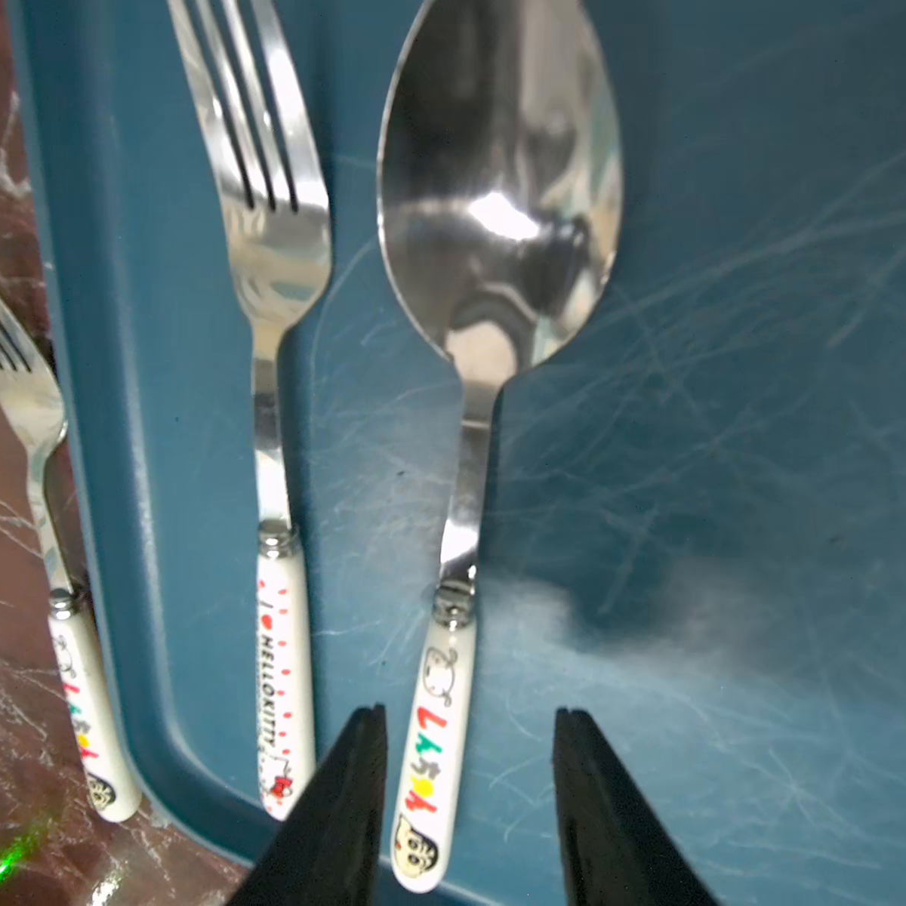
If you crop this photo a little at a time from the bottom edge, which of the spoon @ column 501, row 124 or the fork @ column 13, row 363 gets cut off first?
1) the fork 2) the spoon
Answer: 1
If an ultrasonic sensor beside the lens pinged both, which echo would return last: the spoon @ column 501, row 124 or the fork @ column 13, row 363?
1) the spoon 2) the fork
Answer: 2
With scissors working down from the picture's top, which of the fork @ column 13, row 363 or the spoon @ column 501, row 124 do they reach first?
1) the fork 2) the spoon
Answer: 2
Does the spoon @ column 501, row 124 miss out on being the less distant of it and the fork @ column 13, row 363 from the lens?
1) no 2) yes
Answer: 1
Suppose this photo were printed on window glass so it reads correctly from indoors. Seen from outdoors, is the spoon @ column 501, row 124 to the right or left of the fork @ column 13, row 363?
1) right 2) left
Answer: 2
If the image is cropped to the columns between its left edge and the spoon @ column 501, row 124's center, is the fork @ column 13, row 363's center inside the crop?
1) yes 2) no
Answer: 1
